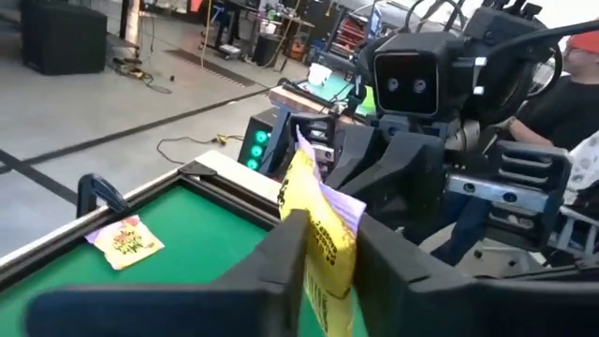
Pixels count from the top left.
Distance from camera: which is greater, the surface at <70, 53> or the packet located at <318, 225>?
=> surface at <70, 53>
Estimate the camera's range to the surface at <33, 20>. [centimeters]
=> 257.6
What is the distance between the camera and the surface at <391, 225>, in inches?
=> 7.1
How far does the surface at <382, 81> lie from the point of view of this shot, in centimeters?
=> 20.9
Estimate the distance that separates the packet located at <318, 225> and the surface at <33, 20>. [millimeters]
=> 3628
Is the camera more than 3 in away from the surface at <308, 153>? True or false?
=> True
